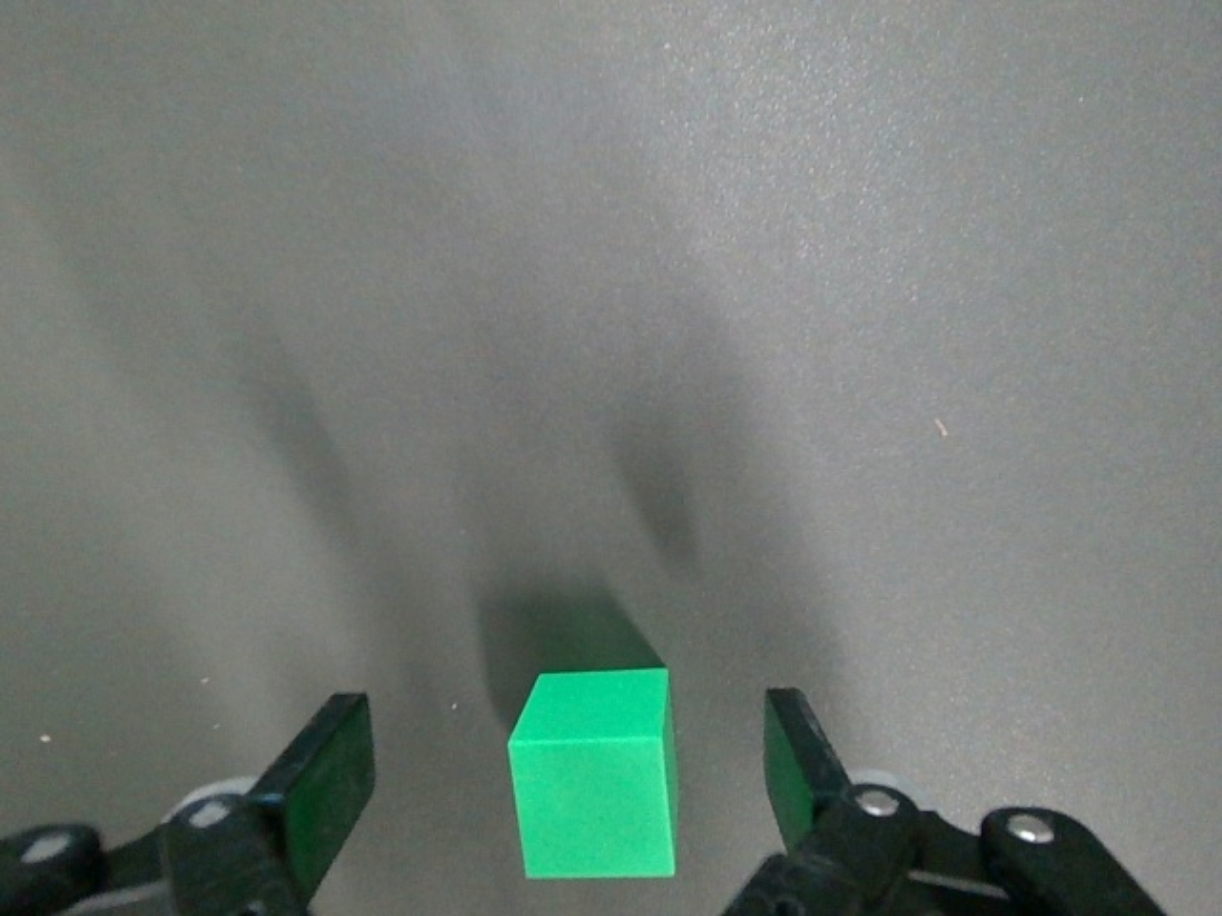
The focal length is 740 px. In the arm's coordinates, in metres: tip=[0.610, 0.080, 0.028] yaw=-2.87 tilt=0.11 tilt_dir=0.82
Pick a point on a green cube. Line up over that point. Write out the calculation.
Green cube: pixel (594, 775)
Going straight down, the gripper lands at: (570, 745)
Offset right in the image ~ 0.006 m
Offset up in the image ~ -0.005 m
Image right, in the arm's axes = (cos(yaw), sin(yaw)) = (cos(-2.87), sin(-2.87)) = (-0.963, -0.268)
Image up, in the arm's axes = (-sin(yaw), cos(yaw)) = (0.268, -0.963)
Move = offset right * image right + offset up * image up = 0.006 * (-0.963, -0.268) + (-0.005) * (0.268, -0.963) = (-0.007, 0.003) m
New position = tip + move = (0.610, 0.080) + (-0.007, 0.003) = (0.603, 0.083) m
Length of the move = sqrt((-0.007)**2 + 0.003**2) = 0.008 m
Lined up before moving (within 0.02 m)? 0.008 < 0.02, so yes
